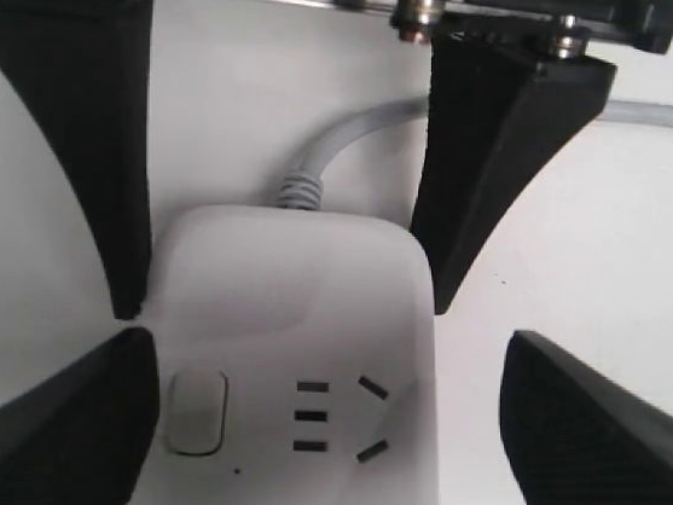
1. What depth would a depth sensor at the camera report for point <538, 286> in inches? Reply in plain English.
The depth is 7.3 in.
2. Distance of point <395, 231> relative to point <637, 169> in inches? Reply in plain English.
Close to 4.0 in.
3. How far is point <349, 302> from where the picture was taken in inches? Reply in plain English.
5.8 in.
4. Checking: how far is point <395, 231> from my camera right now in inches? Reply in plain English.
6.1 in or so.
